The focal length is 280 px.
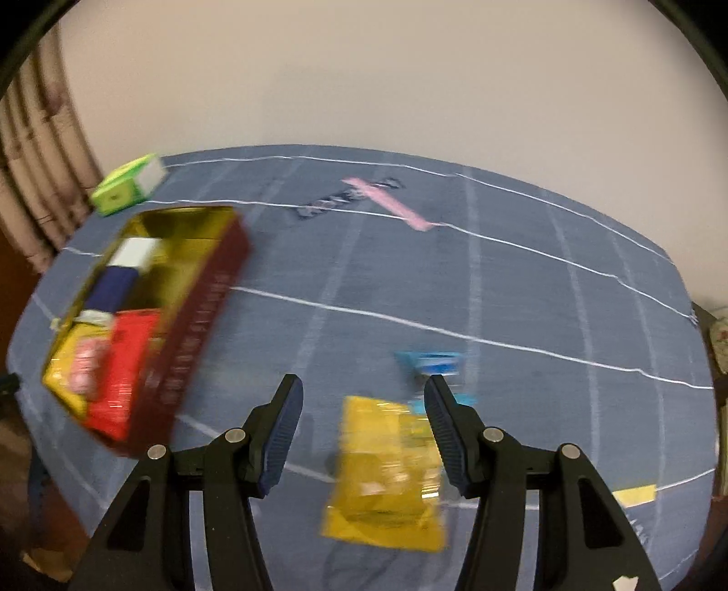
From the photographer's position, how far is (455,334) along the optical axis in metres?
0.214

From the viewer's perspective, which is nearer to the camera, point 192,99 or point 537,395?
point 537,395

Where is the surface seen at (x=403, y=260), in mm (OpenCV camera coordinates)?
(38, -46, 258)

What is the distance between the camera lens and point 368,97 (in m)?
0.328

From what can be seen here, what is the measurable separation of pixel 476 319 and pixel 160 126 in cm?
72.3

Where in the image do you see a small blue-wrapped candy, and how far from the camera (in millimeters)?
(430, 362), 185 millimeters

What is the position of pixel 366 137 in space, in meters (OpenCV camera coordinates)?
(0.005, -0.269, 0.381)

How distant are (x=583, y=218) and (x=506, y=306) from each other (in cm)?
25.6

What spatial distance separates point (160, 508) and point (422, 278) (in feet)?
0.787

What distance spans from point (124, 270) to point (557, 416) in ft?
1.390

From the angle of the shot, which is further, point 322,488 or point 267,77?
point 267,77

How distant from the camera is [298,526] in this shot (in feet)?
0.448

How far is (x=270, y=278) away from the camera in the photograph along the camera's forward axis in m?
0.249

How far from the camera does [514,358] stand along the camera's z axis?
7.89 inches

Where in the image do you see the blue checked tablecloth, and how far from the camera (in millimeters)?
(523, 282), 242 millimeters

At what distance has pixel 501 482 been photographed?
53mm

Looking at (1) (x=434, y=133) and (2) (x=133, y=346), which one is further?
(1) (x=434, y=133)

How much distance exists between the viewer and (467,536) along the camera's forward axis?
12.9cm

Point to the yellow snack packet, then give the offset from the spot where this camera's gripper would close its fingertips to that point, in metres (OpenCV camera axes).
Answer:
[387, 473], offset (0.013, 0.059, 0.015)

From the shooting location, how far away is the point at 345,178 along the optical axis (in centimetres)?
33.9
